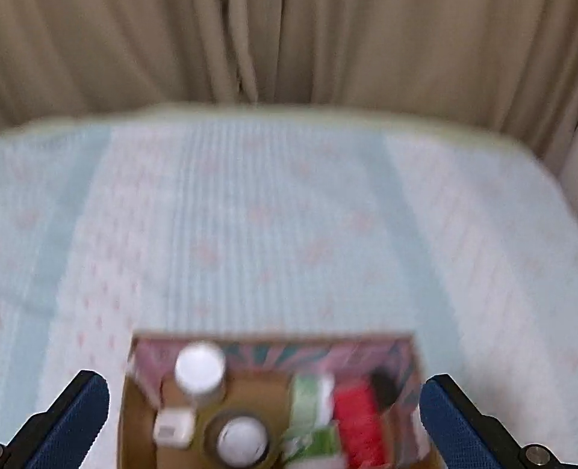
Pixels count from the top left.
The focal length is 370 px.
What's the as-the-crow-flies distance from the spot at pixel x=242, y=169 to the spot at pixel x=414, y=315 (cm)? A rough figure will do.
40
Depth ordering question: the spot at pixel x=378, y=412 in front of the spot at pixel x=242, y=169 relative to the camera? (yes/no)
yes
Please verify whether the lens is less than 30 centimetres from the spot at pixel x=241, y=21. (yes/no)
no
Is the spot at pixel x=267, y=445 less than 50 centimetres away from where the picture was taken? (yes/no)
yes
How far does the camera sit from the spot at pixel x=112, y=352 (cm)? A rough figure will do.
43
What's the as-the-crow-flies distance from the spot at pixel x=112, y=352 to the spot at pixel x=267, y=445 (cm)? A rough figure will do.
24
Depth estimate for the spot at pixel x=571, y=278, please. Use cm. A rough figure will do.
60
